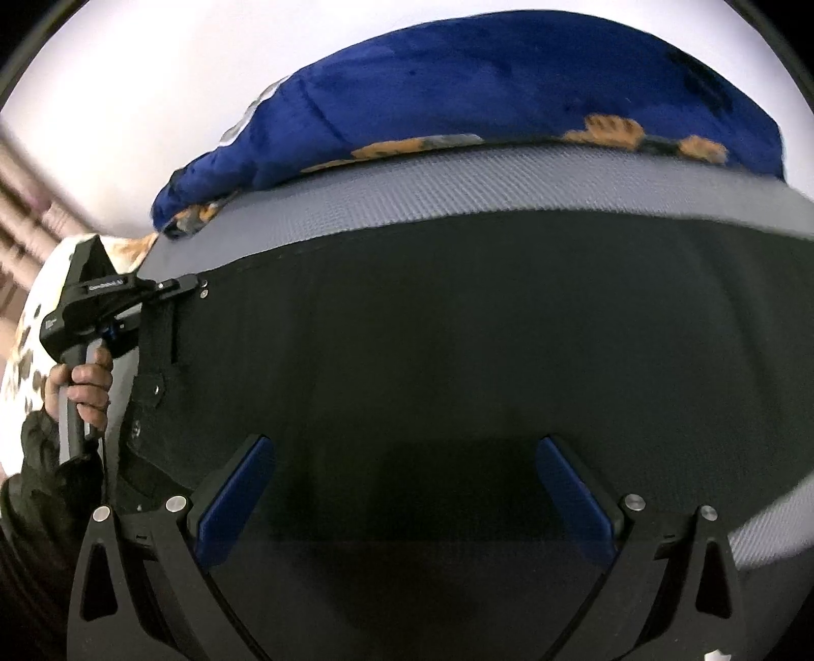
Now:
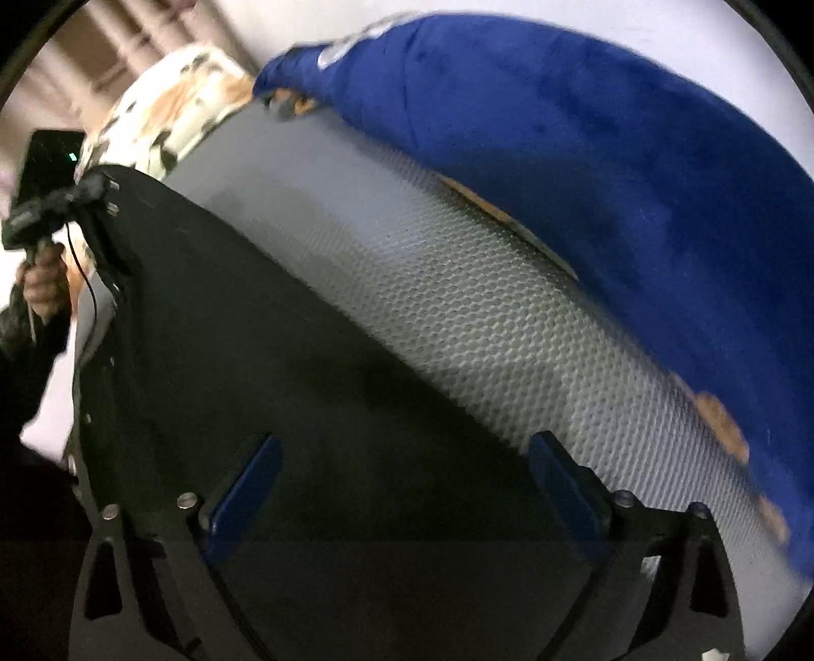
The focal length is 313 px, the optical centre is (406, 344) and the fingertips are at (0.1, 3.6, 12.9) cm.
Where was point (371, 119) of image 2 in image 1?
[295, 148]
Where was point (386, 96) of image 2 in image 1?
[302, 126]
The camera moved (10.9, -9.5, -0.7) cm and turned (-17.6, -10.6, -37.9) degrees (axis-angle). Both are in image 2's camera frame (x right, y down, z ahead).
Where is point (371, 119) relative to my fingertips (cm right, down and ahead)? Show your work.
Match in image 1: (295, 148)
Lens distortion: too large to triangulate
Depth ~ 17.1 cm
Right of the camera ~ -2.4 cm
Down from the camera ~ -15.2 cm
From the fingertips = (right, down, depth) - fingertips = (-2.4, -15.2, 17.1) - (0.1, 3.6, 12.9) = (-2.5, -18.8, 4.2) cm
Would the fingertips close on that exact spot? no
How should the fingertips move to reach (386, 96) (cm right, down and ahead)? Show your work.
Match in image 1: (302, 126)
Lens distortion: too large to triangulate
Depth ~ 14.6 cm
Right of the camera ~ -1.2 cm
Down from the camera ~ -15.1 cm
From the fingertips = (right, down, depth) - fingertips = (-1.2, -15.1, 14.6) - (0.1, 3.6, 12.9) = (-1.3, -18.7, 1.7) cm
Would the fingertips close on that exact spot? no
